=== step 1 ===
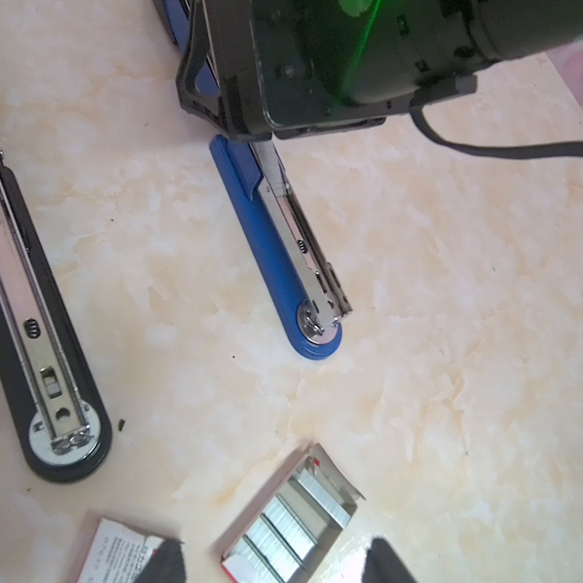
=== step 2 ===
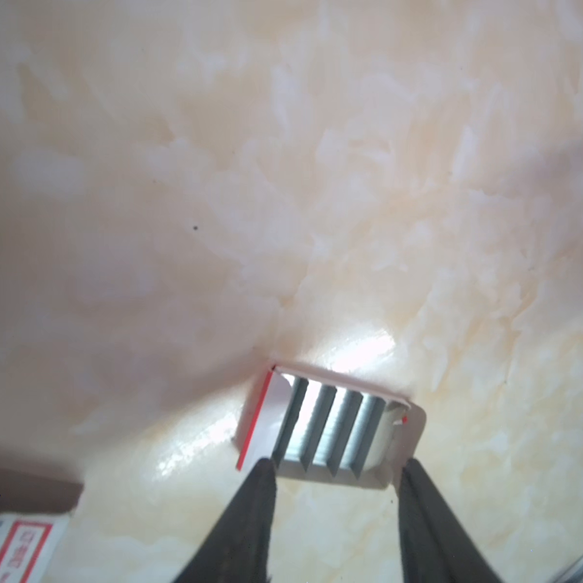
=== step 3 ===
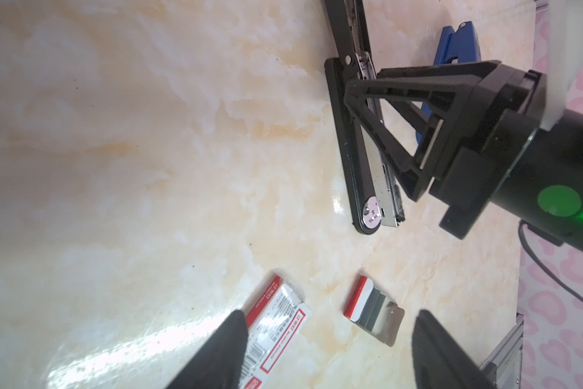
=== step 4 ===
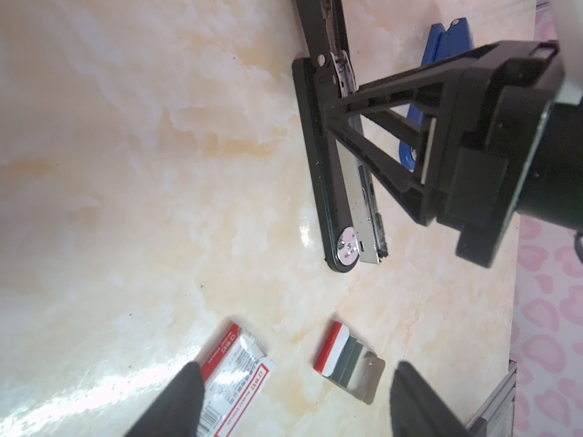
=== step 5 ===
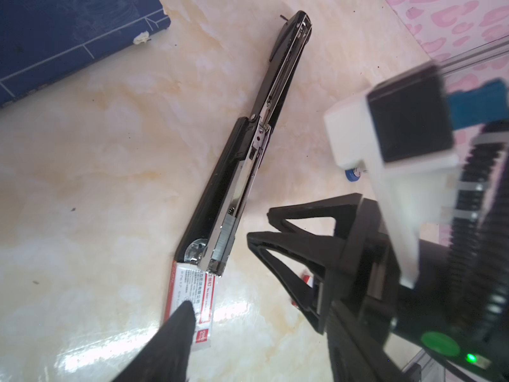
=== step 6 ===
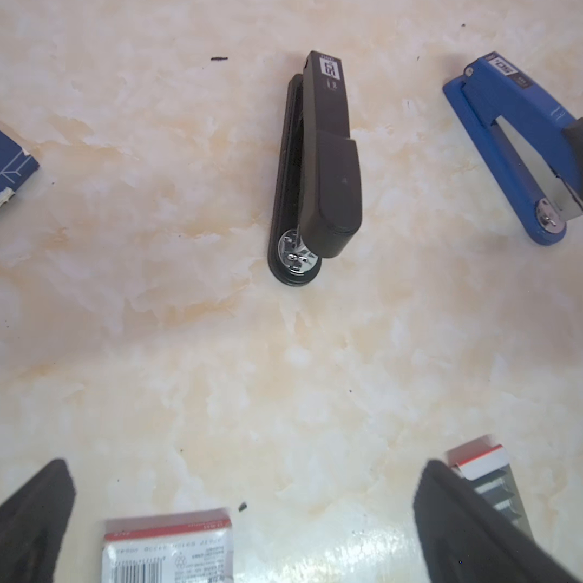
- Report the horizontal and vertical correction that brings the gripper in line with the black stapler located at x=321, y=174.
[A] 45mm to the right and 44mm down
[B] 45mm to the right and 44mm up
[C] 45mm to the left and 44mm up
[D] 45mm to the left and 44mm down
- [B] 45mm to the right and 44mm up
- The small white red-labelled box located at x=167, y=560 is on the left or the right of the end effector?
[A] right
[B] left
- [B] left
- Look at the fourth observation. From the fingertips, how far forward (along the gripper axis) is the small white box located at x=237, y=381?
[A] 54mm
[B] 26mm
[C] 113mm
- [A] 54mm
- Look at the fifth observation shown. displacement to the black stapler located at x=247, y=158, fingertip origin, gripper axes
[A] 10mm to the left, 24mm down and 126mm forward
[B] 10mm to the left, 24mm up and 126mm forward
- [B] 10mm to the left, 24mm up and 126mm forward
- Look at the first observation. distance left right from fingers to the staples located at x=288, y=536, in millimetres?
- 10mm to the right
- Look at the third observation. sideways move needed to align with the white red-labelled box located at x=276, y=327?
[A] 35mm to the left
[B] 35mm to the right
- [A] 35mm to the left
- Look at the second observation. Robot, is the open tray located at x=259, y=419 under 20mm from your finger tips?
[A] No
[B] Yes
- [A] No
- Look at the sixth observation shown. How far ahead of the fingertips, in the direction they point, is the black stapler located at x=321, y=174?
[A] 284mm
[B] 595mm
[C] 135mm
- [C] 135mm
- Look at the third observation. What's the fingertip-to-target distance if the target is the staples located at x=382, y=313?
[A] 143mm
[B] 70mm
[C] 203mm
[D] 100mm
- [C] 203mm
